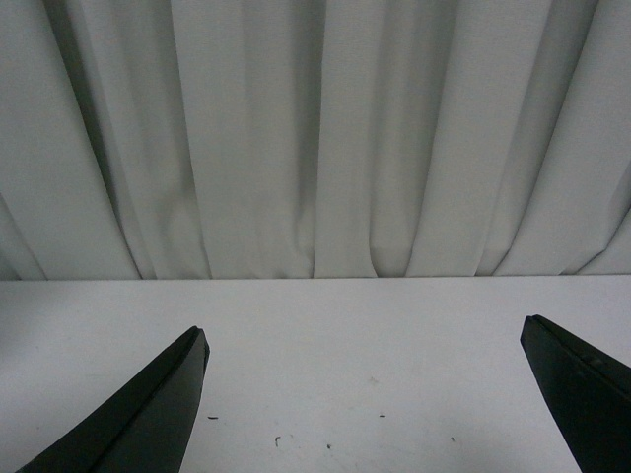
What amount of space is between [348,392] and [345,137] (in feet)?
0.875

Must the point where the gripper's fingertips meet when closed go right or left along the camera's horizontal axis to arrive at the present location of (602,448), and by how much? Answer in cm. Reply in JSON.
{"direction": "right", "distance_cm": 4.7}

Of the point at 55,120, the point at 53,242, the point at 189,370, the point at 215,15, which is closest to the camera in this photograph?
the point at 189,370

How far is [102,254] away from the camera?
52.7 cm

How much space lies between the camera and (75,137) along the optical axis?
0.428 m

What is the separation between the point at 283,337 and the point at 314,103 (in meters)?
0.268

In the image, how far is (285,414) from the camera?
37.7cm

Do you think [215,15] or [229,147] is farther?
[229,147]

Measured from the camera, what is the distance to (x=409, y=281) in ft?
1.817

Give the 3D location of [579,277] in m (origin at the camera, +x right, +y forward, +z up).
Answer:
(0.378, 0.559, -0.052)

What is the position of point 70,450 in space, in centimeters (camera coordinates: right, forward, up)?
(-4.1, 6.5, -3.5)

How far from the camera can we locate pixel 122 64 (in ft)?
1.246

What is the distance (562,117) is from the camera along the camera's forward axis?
0.415 m

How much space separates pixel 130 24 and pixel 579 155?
0.482 m

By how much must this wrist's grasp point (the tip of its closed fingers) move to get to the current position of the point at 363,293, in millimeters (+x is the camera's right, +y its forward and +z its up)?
(56, 433, -48)

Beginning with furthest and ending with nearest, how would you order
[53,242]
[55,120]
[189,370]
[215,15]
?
[53,242]
[55,120]
[215,15]
[189,370]

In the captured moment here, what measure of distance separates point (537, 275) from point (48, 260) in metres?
0.687

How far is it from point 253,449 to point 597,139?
0.469 meters

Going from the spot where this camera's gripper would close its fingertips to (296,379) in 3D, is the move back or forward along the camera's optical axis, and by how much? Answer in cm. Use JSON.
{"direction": "forward", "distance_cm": 31.2}

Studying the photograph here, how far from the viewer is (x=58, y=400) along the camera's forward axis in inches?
15.46

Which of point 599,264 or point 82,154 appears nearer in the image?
point 82,154

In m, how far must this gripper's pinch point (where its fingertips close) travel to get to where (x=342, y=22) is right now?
0.340

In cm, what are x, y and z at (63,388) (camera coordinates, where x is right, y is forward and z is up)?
(-26.2, 40.4, -15.4)

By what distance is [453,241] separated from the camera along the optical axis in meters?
0.506

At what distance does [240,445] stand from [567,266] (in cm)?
48.6

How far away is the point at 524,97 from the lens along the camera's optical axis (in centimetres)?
38.9
